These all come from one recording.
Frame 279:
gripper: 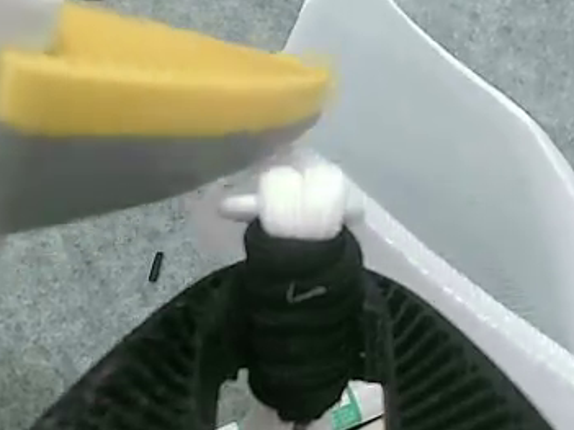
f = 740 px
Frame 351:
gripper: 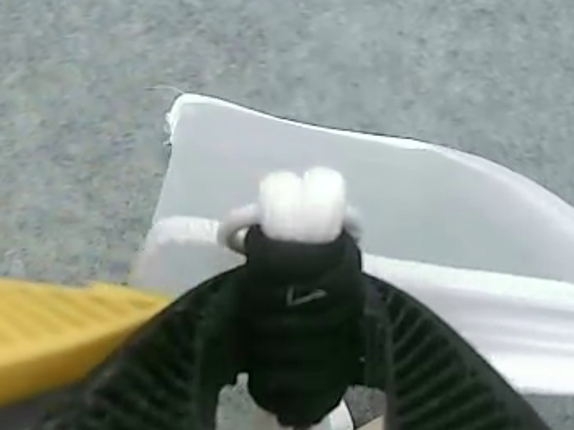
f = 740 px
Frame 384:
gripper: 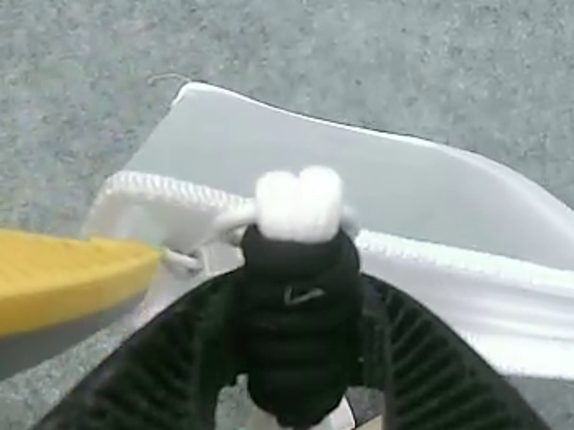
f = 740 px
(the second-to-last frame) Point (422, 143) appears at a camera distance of 342 millimeters.
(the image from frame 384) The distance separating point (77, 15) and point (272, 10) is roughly 89 millimeters.
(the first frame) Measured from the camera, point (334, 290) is 117 millimeters away.
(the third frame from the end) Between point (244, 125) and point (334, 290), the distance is 30 millimeters.
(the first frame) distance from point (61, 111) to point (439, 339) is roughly 61 millimeters
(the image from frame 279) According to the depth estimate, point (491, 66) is 337 millimeters from the camera.
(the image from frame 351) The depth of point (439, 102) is 351 millimeters.
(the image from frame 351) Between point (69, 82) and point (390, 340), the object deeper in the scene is point (69, 82).
